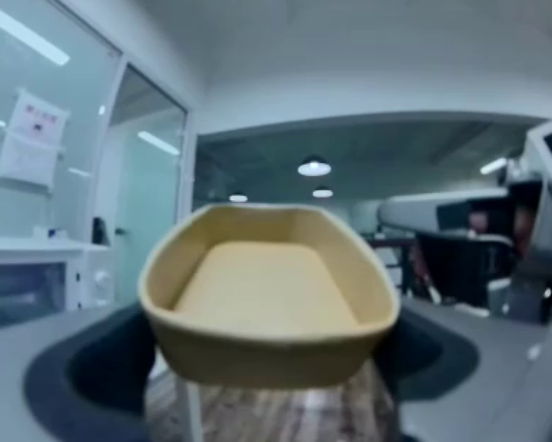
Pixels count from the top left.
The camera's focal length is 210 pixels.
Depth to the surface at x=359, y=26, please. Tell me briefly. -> I'd say 1.75 metres.
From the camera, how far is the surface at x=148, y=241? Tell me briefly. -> That's 1.94 metres.
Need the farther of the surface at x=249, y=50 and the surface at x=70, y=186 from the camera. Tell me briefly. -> The surface at x=249, y=50, it's more distant.
